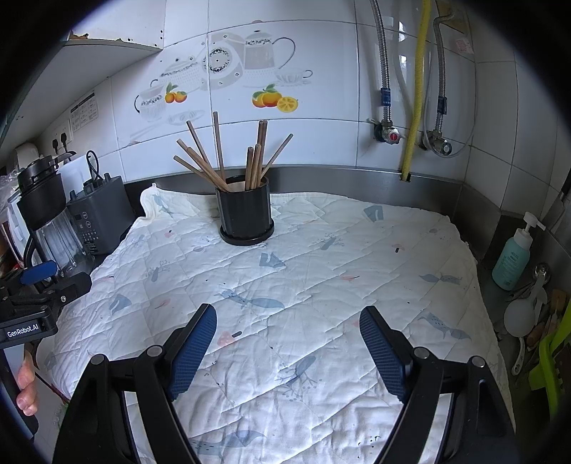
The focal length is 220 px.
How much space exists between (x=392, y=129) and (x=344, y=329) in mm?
378

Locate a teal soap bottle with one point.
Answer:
[514,257]

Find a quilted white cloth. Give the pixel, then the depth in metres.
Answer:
(286, 286), 0.331 metres

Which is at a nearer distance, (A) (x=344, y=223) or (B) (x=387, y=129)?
(B) (x=387, y=129)

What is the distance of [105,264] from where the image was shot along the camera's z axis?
0.371 meters

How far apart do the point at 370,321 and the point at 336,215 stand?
0.398 m

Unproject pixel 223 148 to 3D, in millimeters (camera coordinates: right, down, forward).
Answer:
(-153, -235, 473)

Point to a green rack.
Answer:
[550,361]

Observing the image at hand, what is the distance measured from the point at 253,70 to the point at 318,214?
0.367 meters

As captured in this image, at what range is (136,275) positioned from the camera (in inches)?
13.80

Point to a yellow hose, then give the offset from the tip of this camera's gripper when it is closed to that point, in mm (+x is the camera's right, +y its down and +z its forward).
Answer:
(418, 90), offset (274, -363, 180)

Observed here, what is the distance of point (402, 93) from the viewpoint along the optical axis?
1.153ft

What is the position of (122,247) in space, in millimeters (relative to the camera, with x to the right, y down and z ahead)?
(-404, 3, 426)

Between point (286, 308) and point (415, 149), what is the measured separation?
0.462m

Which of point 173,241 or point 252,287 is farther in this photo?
point 173,241

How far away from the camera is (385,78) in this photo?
31.3 cm

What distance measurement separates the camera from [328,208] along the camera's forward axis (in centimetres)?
48.1

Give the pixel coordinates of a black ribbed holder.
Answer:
[245,214]

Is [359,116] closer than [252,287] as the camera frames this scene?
No

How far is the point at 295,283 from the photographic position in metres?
0.335

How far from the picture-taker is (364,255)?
1.258 ft

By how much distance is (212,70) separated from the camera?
1.167 ft
